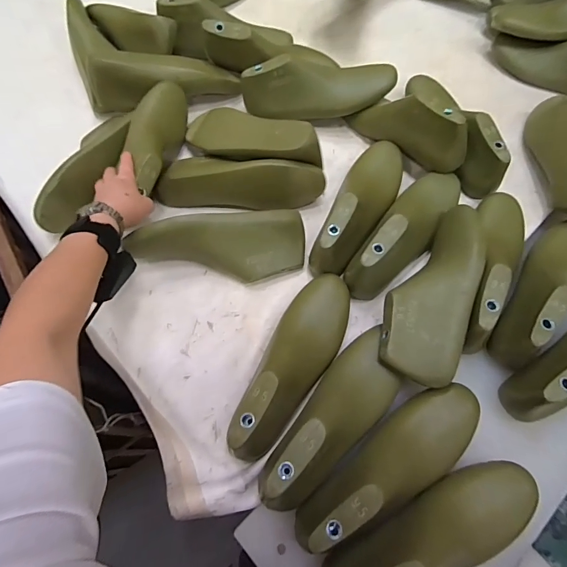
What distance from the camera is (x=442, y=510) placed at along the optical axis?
1.314 ft

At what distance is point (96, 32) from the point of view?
2.343 feet

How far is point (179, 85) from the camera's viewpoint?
0.63m

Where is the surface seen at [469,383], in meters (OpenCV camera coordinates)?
(0.257, 0.138, 0.515)

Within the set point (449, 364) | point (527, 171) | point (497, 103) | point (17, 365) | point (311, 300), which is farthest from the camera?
point (497, 103)

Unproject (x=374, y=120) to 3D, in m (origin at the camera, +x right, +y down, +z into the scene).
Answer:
(0.151, -0.269, 0.618)

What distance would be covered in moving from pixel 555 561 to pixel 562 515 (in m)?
0.05

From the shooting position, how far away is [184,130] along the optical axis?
0.65 metres

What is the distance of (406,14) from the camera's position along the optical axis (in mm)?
807

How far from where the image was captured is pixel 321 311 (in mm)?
497

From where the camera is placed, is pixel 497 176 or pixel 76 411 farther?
pixel 497 176

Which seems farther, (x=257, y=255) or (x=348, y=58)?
(x=348, y=58)

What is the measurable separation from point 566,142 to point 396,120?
0.908 feet

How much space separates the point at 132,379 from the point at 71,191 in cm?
29.7

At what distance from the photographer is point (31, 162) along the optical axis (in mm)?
651

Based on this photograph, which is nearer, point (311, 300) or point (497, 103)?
point (311, 300)

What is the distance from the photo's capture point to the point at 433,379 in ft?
1.45

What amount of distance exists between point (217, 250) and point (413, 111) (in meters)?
0.36

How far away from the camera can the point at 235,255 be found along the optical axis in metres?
0.54

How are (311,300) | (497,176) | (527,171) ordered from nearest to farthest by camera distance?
(311,300) → (497,176) → (527,171)

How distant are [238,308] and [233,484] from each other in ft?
0.74

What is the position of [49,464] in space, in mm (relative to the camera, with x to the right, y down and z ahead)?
(-128, 99, 205)

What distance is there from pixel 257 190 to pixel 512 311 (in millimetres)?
395
